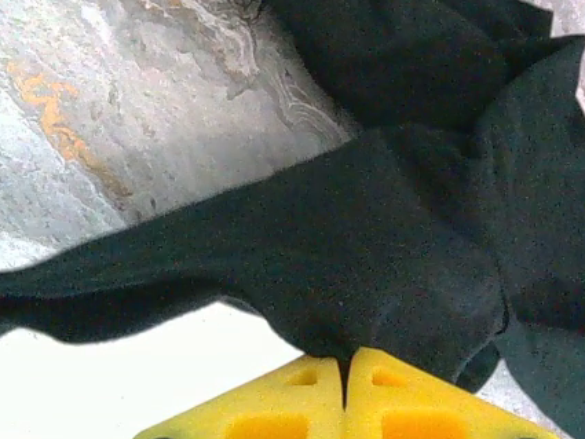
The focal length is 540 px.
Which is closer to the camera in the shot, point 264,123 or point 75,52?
point 75,52

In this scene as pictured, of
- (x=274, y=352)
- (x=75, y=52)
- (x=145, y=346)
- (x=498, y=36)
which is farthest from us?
(x=498, y=36)

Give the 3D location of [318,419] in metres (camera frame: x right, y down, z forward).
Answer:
(0.003, 0.025, 0.070)

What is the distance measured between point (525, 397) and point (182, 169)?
0.34 m

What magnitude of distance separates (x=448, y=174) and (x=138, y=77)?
0.477 feet

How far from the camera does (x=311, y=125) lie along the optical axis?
0.966 feet

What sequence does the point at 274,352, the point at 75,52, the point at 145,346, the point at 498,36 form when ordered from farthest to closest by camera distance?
the point at 498,36
the point at 274,352
the point at 145,346
the point at 75,52

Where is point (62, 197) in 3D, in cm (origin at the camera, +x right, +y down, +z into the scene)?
(-9.6, -1.0, 23.3)

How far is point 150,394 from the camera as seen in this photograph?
264 mm

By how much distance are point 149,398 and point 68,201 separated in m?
0.10

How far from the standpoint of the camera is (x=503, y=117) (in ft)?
0.86

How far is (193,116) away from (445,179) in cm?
12.1

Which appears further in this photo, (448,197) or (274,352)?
(274,352)

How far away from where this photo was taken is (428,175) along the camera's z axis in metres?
0.24

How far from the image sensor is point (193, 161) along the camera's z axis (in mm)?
261

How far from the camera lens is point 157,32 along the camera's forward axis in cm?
24.5

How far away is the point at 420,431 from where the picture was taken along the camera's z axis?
0.07 meters

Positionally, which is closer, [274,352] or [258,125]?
[258,125]

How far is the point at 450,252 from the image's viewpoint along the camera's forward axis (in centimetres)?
23.0

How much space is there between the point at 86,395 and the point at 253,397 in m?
0.20

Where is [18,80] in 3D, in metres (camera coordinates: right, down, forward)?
(-0.109, -0.056, 0.219)

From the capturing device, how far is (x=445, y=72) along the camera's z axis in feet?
0.89
